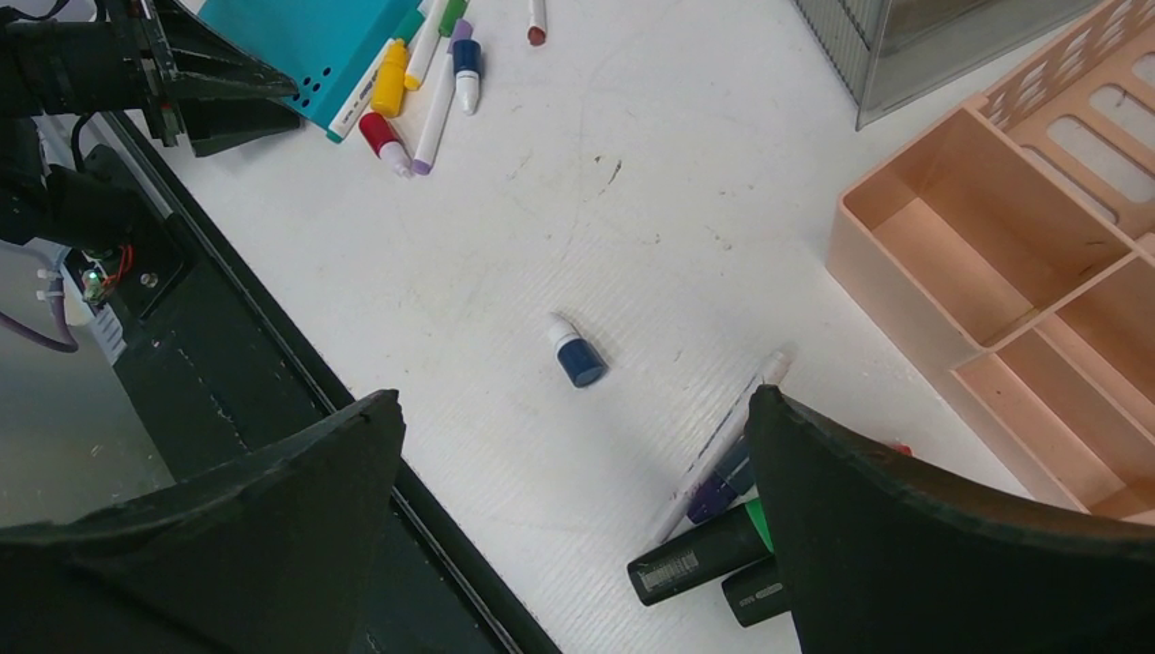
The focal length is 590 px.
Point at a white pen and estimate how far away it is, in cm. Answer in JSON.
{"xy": [775, 364], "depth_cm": 31.9}
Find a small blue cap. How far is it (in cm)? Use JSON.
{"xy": [579, 360], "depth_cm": 34.0}
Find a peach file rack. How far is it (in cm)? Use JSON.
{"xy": [992, 259], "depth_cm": 29.4}
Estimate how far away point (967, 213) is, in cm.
28.6
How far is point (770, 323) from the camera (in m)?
0.330
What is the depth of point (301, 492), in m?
0.095
